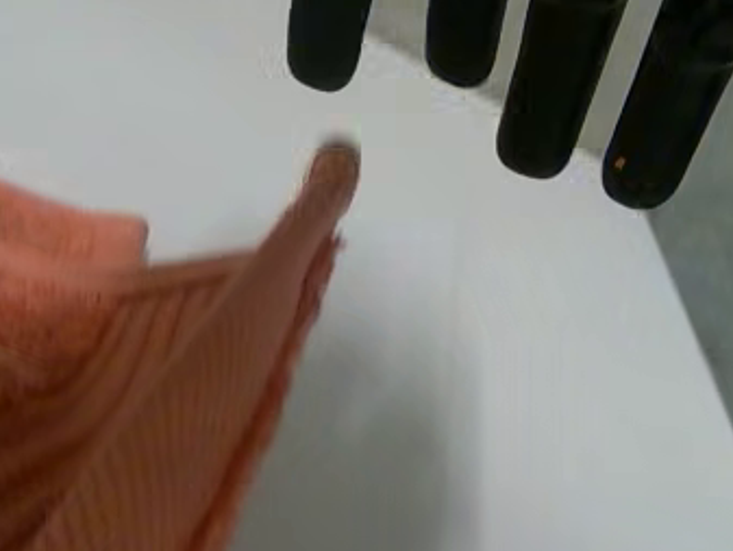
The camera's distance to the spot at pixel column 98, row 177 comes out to 10.5 inches.
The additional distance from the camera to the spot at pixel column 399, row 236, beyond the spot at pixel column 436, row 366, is 2.7 inches.
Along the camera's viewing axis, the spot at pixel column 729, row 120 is 23.2 inches out.
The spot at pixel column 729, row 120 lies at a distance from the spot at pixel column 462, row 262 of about 13.2 inches.
